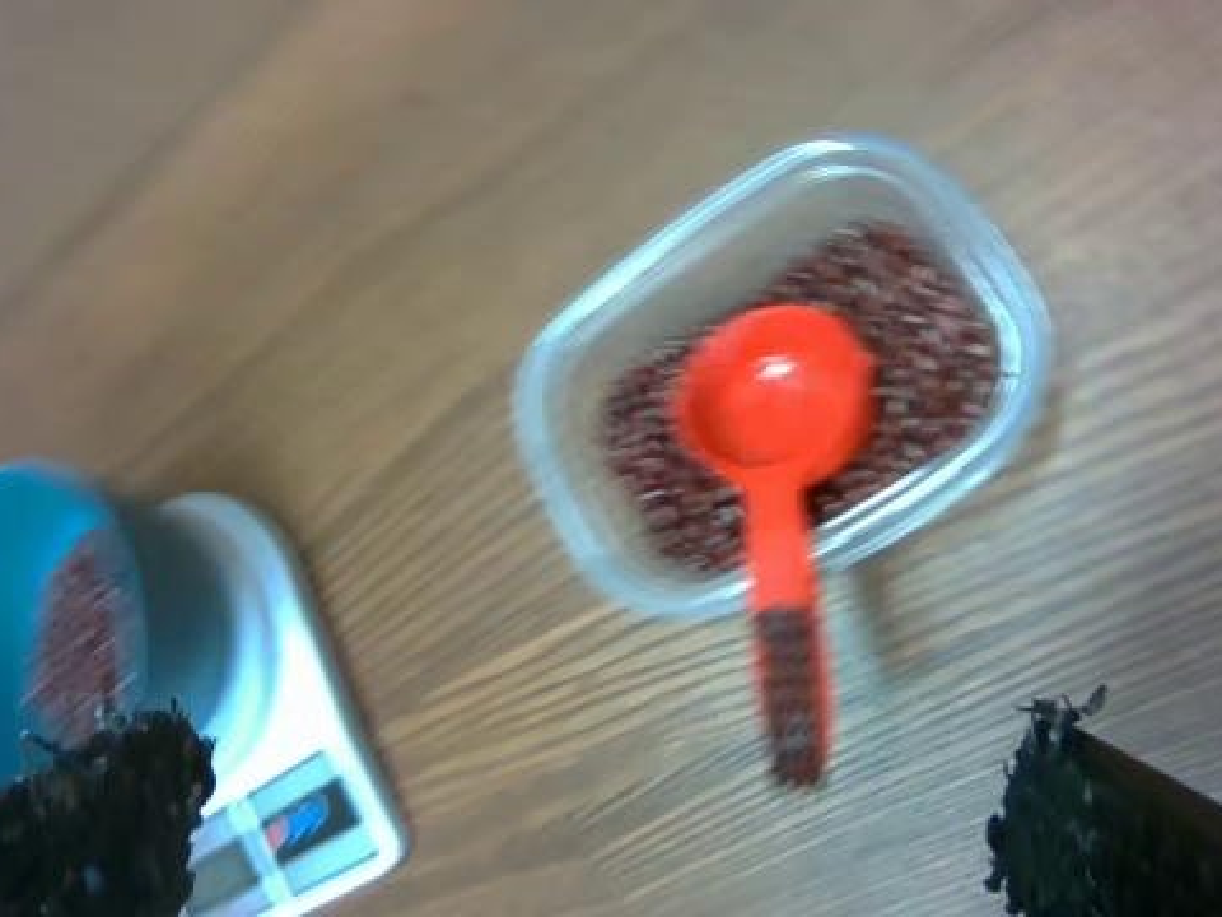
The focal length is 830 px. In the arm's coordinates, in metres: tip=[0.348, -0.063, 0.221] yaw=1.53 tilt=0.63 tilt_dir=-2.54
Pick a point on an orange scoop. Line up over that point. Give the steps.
Orange scoop: pixel (772, 396)
Where the gripper would land: (873, 586)
Error right in the picture ≈ -0.025 m
Error up in the picture ≈ 0.065 m
Picture right, in the arm's axes = (cos(yaw), sin(yaw)) = (cos(1.53), sin(1.53)) = (0.041, 0.999)
Picture up, in the arm's axes = (-sin(yaw), cos(yaw)) = (-0.999, 0.041)
Move = error right × picture right + error up × picture up = -0.025 × (0.041, 0.999) + 0.065 × (-0.999, 0.041) = (-0.066, -0.022) m
Goal = tip + move = (0.348, -0.063) + (-0.066, -0.022) = (0.282, -0.085) m
Length of the move = √((-0.066)² + (-0.022)²) = 0.070 m
Lined up before moving (within 0.02 m)? 0.070 ≥ 0.02, so no
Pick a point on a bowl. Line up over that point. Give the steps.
Bowl: pixel (841, 179)
Where the gripper would land: (873, 586)
Error right in the picture ≈ 0.001 m
Error up in the picture ≈ 0.131 m
Picture right, in the arm's axes = (cos(yaw), sin(yaw)) = (cos(1.53), sin(1.53)) = (0.041, 0.999)
Picture up, in the arm's axes = (-sin(yaw), cos(yaw)) = (-0.999, 0.041)
Move = error right × picture right + error up × picture up = 0.001 × (0.041, 0.999) + 0.131 × (-0.999, 0.041) = (-0.131, 0.006) m
Goal = tip + move = (0.348, -0.063) + (-0.131, 0.006) = (0.217, -0.057) m
Length of the move = √((-0.131)² + 0.006²) = 0.131 m
Lined up before moving (within 0.02 m)? 0.131 ≥ 0.02, so no
